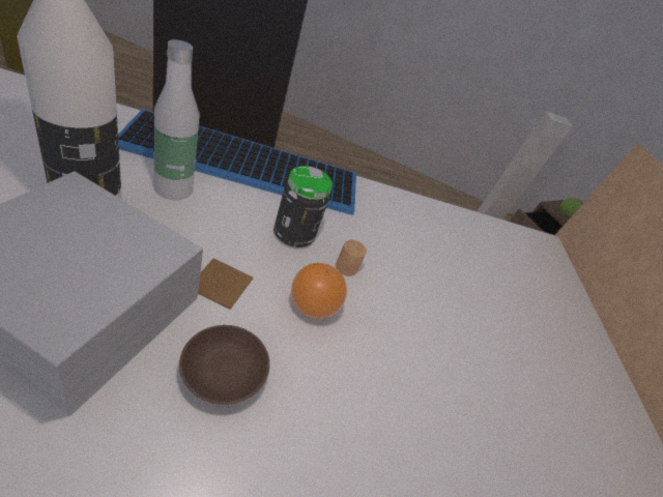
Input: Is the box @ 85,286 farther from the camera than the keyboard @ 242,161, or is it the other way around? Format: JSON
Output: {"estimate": "keyboard"}
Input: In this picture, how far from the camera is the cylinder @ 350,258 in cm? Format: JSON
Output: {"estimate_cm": 63.0}
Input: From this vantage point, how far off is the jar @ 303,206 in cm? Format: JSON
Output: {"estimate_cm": 60.4}
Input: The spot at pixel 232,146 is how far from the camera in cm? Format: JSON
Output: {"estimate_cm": 78.8}
